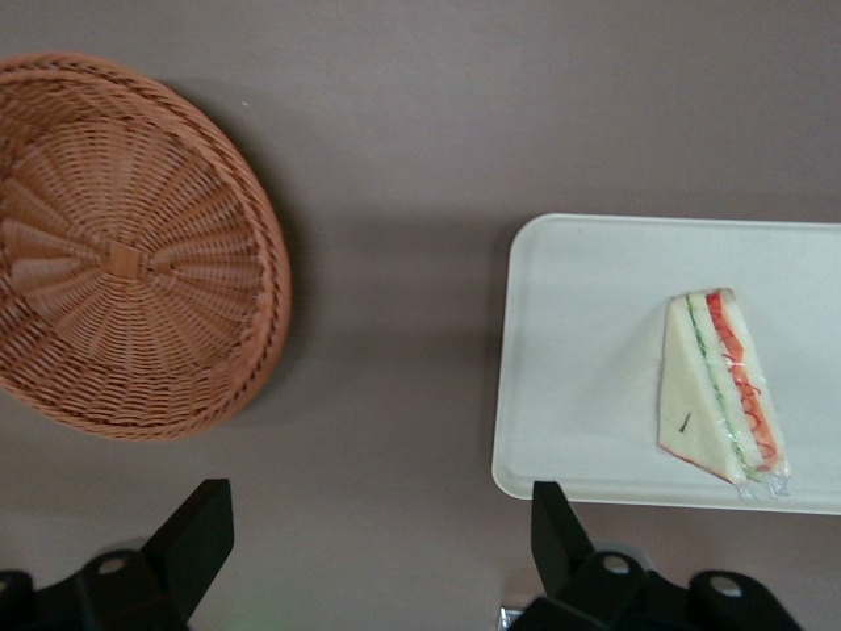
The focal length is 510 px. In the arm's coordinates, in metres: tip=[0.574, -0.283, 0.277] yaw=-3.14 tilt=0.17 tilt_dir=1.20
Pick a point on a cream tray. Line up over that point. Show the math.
Cream tray: at (590, 355)
Spot straight below the gripper: (427, 280)
Offset right in the picture: about 0.140 m
Offset up in the picture: about -0.065 m
Picture right, in the arm's axes = (cos(yaw), sin(yaw)) = (cos(-3.14), sin(-3.14)) = (-1.000, -0.002)
Picture up, in the arm's axes = (-sin(yaw), cos(yaw)) = (0.002, -1.000)
Move = offset right * picture right + offset up * picture up = 0.140 * (-1.000, -0.002) + (-0.065) * (0.002, -1.000) = (-0.140, 0.065) m
New position = tip + move = (0.574, -0.283) + (-0.140, 0.065) = (0.434, -0.218) m
Distance to move = sqrt((-0.140)^2 + 0.065^2) = 0.154 m
Already lined up (within 0.02 m)? 0.154 >= 0.02, so no
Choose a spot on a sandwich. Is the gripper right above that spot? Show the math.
Sandwich: at (719, 385)
Spot straight below the gripper: (427, 280)
Offset right in the picture: about 0.220 m
Offset up in the picture: about -0.063 m
Picture right, in the arm's axes = (cos(yaw), sin(yaw)) = (cos(-3.14), sin(-3.14)) = (-1.000, -0.002)
Picture up, in the arm's axes = (-sin(yaw), cos(yaw)) = (0.002, -1.000)
Move = offset right * picture right + offset up * picture up = 0.220 * (-1.000, -0.002) + (-0.063) * (0.002, -1.000) = (-0.220, 0.063) m
New position = tip + move = (0.574, -0.283) + (-0.220, 0.063) = (0.354, -0.220) m
Distance to move = sqrt((-0.220)^2 + 0.063^2) = 0.229 m
Lined up (within 0.02 m)? 0.229 >= 0.02, so no
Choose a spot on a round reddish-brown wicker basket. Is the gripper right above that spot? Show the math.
Round reddish-brown wicker basket: at (118, 250)
Spot straight below the gripper: (427, 280)
Offset right in the picture: about -0.253 m
Offset up in the picture: about 0.028 m
Picture right, in the arm's axes = (cos(yaw), sin(yaw)) = (cos(-3.14), sin(-3.14)) = (-1.000, -0.002)
Picture up, in the arm's axes = (-sin(yaw), cos(yaw)) = (0.002, -1.000)
Move = offset right * picture right + offset up * picture up = -0.253 * (-1.000, -0.002) + 0.028 * (0.002, -1.000) = (0.253, -0.027) m
New position = tip + move = (0.574, -0.283) + (0.253, -0.027) = (0.827, -0.310) m
Distance to move = sqrt(0.253^2 + (-0.027)^2) = 0.254 m
Lined up (within 0.02 m)? 0.254 >= 0.02, so no
